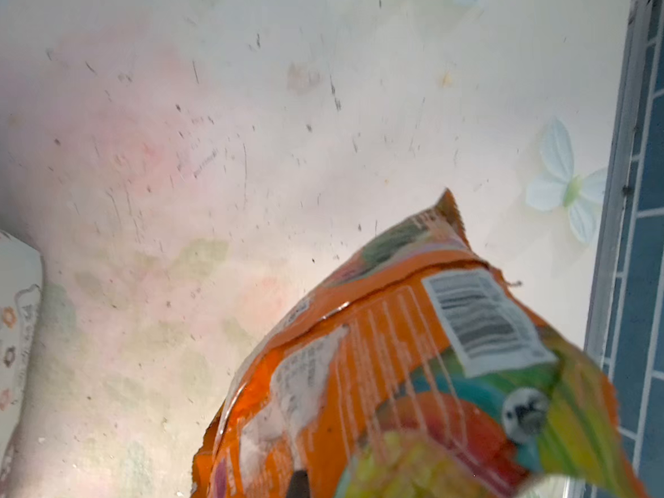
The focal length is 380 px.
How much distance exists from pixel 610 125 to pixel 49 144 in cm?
51.1

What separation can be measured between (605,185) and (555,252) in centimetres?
8.4

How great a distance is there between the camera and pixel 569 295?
0.390m

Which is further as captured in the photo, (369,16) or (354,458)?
(369,16)

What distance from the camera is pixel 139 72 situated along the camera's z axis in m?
0.305

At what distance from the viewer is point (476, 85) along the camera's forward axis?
0.374 m

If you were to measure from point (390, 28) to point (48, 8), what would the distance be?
27.9cm

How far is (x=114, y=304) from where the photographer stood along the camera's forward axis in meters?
0.293

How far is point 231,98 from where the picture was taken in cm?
32.1

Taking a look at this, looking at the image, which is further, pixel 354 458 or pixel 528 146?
pixel 528 146

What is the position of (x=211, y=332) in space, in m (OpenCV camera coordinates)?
(-0.101, 0.066, 0.310)

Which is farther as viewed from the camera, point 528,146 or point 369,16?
point 528,146

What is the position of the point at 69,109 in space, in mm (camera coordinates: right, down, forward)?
(-206, -102, 292)

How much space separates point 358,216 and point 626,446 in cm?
36.2

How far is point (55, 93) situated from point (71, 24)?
0.173ft

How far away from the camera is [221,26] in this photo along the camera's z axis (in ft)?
1.056

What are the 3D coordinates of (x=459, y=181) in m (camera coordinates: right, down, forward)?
(0.117, -0.057, 0.367)

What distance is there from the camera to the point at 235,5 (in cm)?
32.5

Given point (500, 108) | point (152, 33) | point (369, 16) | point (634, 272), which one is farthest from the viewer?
point (634, 272)

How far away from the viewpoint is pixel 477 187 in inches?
14.62

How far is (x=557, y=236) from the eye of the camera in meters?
0.390

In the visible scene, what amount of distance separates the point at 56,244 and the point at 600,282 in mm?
531

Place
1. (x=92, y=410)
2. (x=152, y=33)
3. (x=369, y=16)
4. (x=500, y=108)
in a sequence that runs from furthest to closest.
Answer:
(x=500, y=108), (x=369, y=16), (x=152, y=33), (x=92, y=410)
